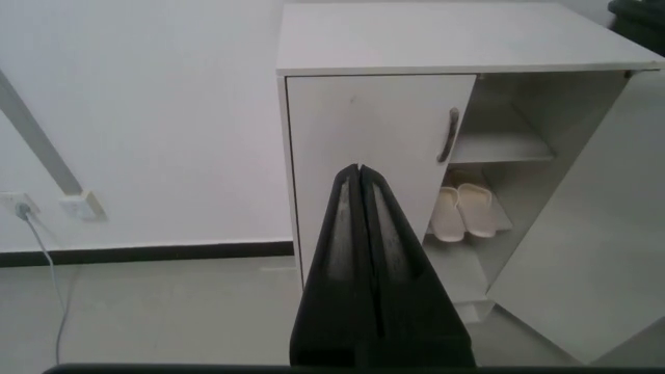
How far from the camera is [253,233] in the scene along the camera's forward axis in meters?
1.047

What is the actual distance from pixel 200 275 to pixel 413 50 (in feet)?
3.042

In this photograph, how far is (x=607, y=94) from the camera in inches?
20.17

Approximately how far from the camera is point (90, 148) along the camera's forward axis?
79.2 centimetres

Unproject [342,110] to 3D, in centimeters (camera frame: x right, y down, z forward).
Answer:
(1.4, -10.4, 44.1)

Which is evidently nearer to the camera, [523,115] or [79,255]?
[523,115]

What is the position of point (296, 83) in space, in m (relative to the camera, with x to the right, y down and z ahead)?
(-0.041, -0.128, 0.406)

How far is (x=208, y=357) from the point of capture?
0.906 metres

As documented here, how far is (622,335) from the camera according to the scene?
674mm

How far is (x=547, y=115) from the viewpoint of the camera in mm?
658

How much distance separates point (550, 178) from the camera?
64.8 centimetres

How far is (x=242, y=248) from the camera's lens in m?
1.081

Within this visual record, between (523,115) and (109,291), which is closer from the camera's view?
(523,115)

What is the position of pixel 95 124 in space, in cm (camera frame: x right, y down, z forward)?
(-52.4, -14.8, 75.0)

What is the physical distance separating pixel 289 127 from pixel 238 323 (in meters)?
0.729

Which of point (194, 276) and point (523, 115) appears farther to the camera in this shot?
point (194, 276)

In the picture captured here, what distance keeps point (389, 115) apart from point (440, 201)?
41.7 cm

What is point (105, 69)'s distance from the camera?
2.198 feet

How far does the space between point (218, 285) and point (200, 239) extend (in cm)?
15.2

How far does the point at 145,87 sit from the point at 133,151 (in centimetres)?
17.9

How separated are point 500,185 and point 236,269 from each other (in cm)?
80.2
